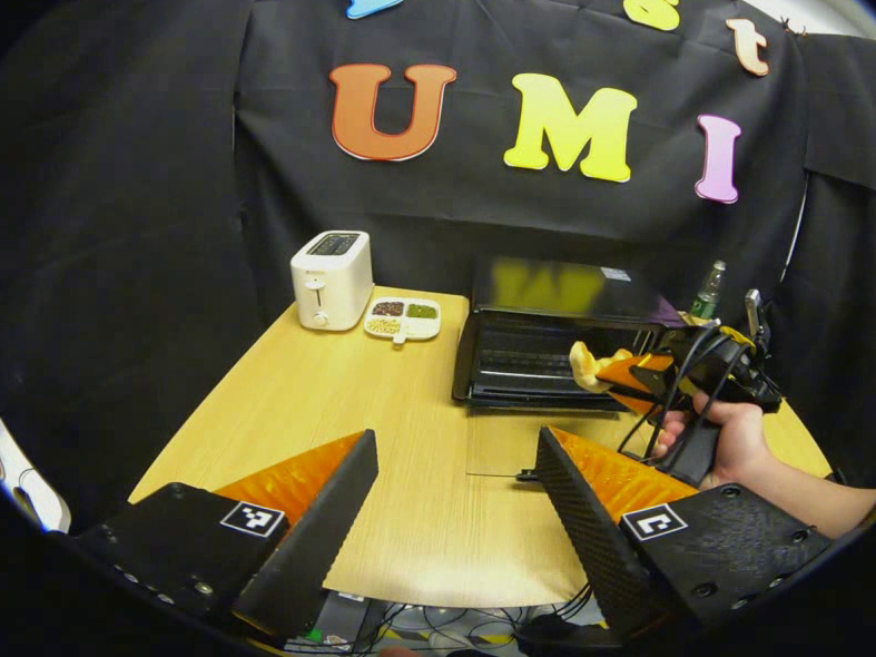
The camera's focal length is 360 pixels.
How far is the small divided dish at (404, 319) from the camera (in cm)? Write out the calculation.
Real span ≈ 14.0 cm
Edges: (364, 321), (440, 321)
Apparent span = 440 − 364 = 76 px
Depth = focal length × real span / apparent span = 360 × 14.0 / 76 = 66.3 cm
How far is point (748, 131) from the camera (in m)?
0.690
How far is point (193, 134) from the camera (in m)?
0.494
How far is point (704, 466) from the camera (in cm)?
20.9
